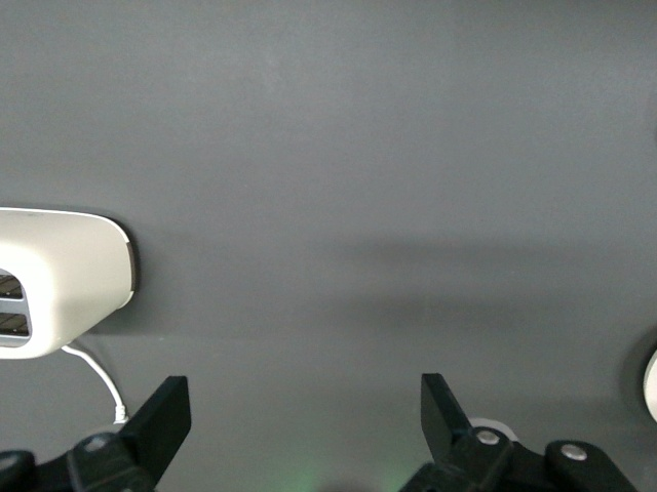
Depth to the white appliance located at (62, 282), please. Answer in centimetres.
Answer: 40.1 cm.
the depth at the point at (632, 354), in centimetres?
Answer: 54.9 cm.
the depth at the point at (154, 467), in centimetres?
Answer: 12.5 cm.
need distance the white appliance located at (62, 282) to the point at (154, 467)
Answer in centimetres.
Answer: 35.4 cm.
Work out how far the point at (305, 441) is from the camera's viewpoint. Answer in centimetres.
Answer: 61.1 cm.
which of the point at (509, 453) and the point at (416, 180) does the camera see from farther away
Answer: The point at (416, 180).
How far into the scene is the point at (356, 142), counting from the camera, in centimetres?
Answer: 48.9 cm.
Find the distance between the point at (305, 441) and the point at (509, 453). Answer in centimetres.
Answer: 57.2 cm.
